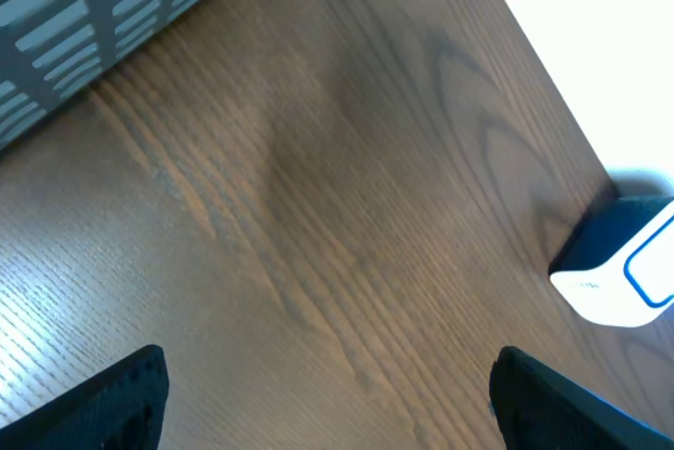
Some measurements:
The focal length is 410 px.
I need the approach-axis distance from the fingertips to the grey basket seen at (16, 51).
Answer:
Still 0.071 m.
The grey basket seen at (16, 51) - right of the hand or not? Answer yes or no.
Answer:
no
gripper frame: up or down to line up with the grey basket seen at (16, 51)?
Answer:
It's up.
